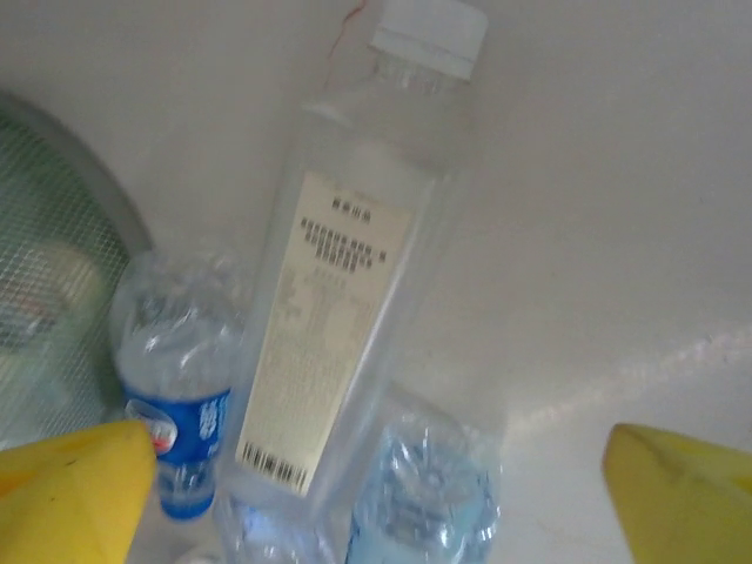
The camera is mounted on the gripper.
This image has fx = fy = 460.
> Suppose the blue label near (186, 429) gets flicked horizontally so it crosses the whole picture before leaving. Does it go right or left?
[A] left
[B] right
[B] right
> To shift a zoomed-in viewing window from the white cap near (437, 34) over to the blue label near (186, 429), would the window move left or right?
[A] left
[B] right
[A] left
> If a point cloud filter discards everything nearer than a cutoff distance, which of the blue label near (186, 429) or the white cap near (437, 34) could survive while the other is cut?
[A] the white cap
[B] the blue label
[B] the blue label
